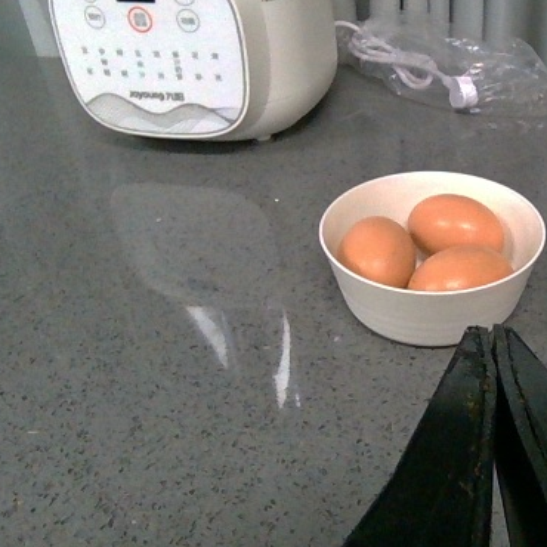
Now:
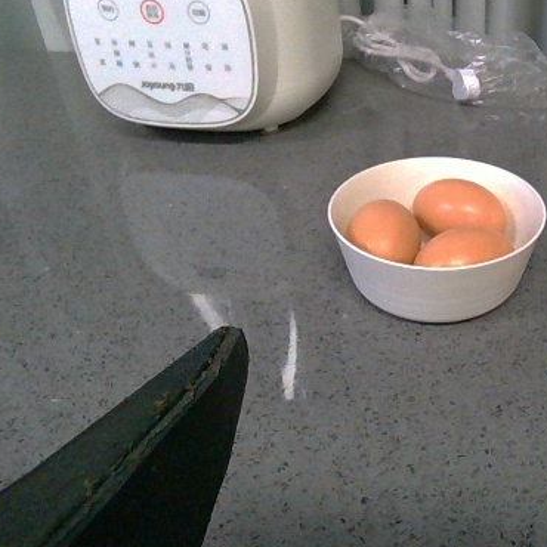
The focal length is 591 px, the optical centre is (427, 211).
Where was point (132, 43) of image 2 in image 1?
[120, 52]
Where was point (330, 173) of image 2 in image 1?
[323, 185]
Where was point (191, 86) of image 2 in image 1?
[181, 96]
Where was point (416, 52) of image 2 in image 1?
[412, 58]
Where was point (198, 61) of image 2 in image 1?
[188, 70]
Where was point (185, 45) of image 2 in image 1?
[174, 53]
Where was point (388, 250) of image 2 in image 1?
[381, 272]
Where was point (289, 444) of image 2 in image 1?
[276, 479]
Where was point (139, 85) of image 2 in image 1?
[128, 94]
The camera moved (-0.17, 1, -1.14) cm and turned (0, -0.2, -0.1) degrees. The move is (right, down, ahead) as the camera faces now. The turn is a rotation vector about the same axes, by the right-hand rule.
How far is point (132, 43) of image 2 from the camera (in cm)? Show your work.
In image 1: (120, 52)
Lens distortion: small
With the camera's turn undone = (120, 52) rotated by (0, 0.2, 0.1) degrees = (123, 52)
Parallax in x = 123 - 132 = -9 px, too small to triangulate
Depth ≈ 45.4 cm
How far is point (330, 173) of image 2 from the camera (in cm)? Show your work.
In image 1: (323, 185)
Lens distortion: small
With the camera's turn undone = (323, 185) rotated by (0, 0.2, 0.1) degrees = (325, 185)
Parallax in y = 185 - 173 = 12 px
Pixels from centre = 185 - 211 = -26 px
Depth = (focal length · move down - pixels from centre · move ahead) / parallax = (591 · 1 - (-26) · (-1.14)) / 12 = (591 - 29.64) / 12 = 561.36 / 12 = 46.8 cm
